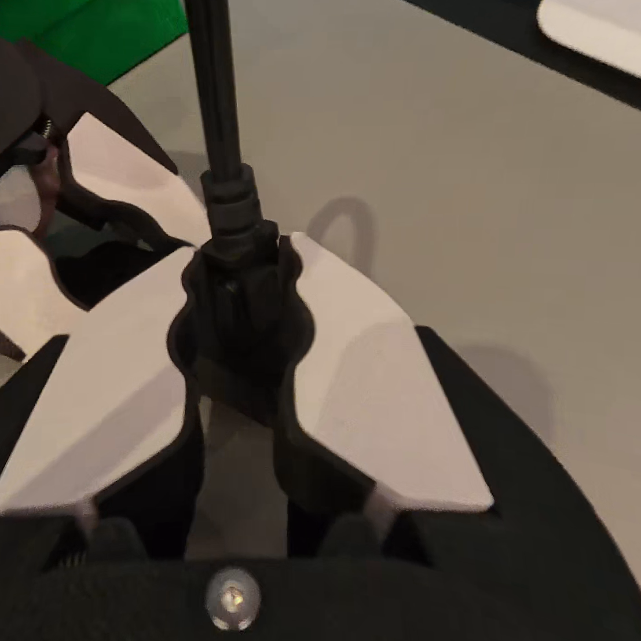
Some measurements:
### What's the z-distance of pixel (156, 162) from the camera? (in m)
The depth of pixel (156, 162) is 0.164 metres.

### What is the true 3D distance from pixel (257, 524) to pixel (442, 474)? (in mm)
The segment joining pixel (257, 524) and pixel (442, 474) has a length of 106 millimetres.

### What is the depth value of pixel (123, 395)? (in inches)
Pixel (123, 395) sits 3.0 inches from the camera.

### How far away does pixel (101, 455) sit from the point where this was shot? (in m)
The distance from the camera to pixel (101, 455) is 0.068 metres.

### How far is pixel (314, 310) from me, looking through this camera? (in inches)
The distance between the lens and pixel (314, 310) is 4.0 inches.

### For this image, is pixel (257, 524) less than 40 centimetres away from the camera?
Yes.

